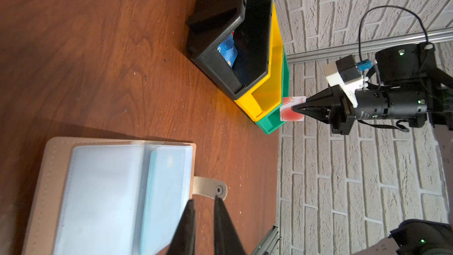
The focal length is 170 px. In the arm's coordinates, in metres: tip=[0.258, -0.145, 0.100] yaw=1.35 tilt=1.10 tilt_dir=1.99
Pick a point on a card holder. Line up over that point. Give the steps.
Card holder: at (54, 174)
Spot straight below the gripper: (118, 177)
Offset right in the image ≈ -0.042 m
Offset up in the image ≈ 0.011 m
Image right, in the arm's axes = (cos(yaw), sin(yaw)) = (cos(1.35), sin(1.35)) = (0.219, 0.976)
Image up, in the arm's axes = (-sin(yaw), cos(yaw)) = (-0.976, 0.219)
Move = offset right × image right + offset up × image up = -0.042 × (0.219, 0.976) + 0.011 × (-0.976, 0.219) = (-0.020, -0.039) m
Target = tip + move = (0.258, -0.145) + (-0.020, -0.039) = (0.238, -0.184) m
Distance to move = √((-0.020)² + (-0.039)²) = 0.044 m
Lined up before moving (within 0.02 m)? 0.044 ≥ 0.02, so no
